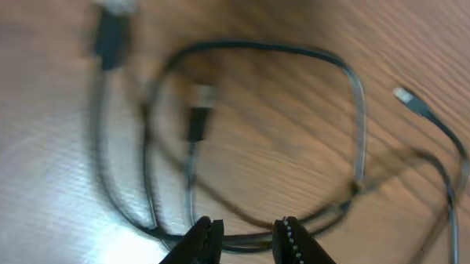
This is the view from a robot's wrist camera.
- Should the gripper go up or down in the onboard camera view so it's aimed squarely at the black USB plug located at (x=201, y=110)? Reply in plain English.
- In the camera picture, the vertical way to aim at the black USB plug located at (x=201, y=110) is up.
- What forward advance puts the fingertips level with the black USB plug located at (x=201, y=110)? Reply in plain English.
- Depth-wise, along the approach, the black USB plug located at (x=201, y=110) lies in front of the fingers by 7.5 cm.
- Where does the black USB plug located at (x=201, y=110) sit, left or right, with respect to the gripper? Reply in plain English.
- The side of the gripper that the black USB plug located at (x=201, y=110) is on is the left.
